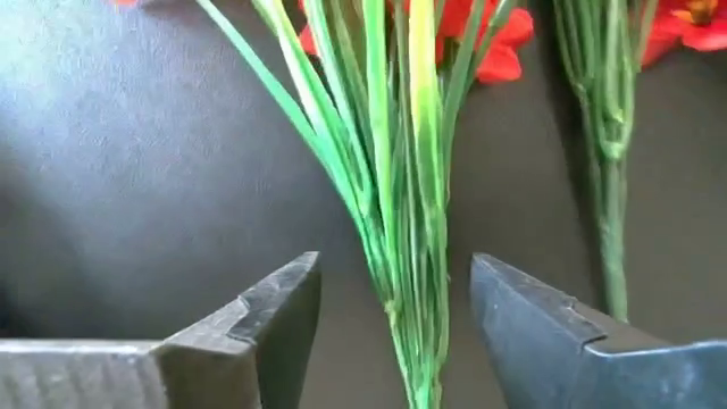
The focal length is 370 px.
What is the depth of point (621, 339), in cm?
6.0
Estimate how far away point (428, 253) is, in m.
0.105
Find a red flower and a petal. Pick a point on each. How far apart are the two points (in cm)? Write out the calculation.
Red flower: pixel (690, 21), depth ≈ 10.5 cm
Petal: pixel (498, 68), depth ≈ 10.3 cm
Difference across the image ≈ 5.8 cm
Depth difference = 10.5 - 10.3 = 0.2 cm
Distance = √(difference across the image² + depth difference²) = √(5.8² + 0.2²) = 5.8 cm
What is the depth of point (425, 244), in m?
0.104
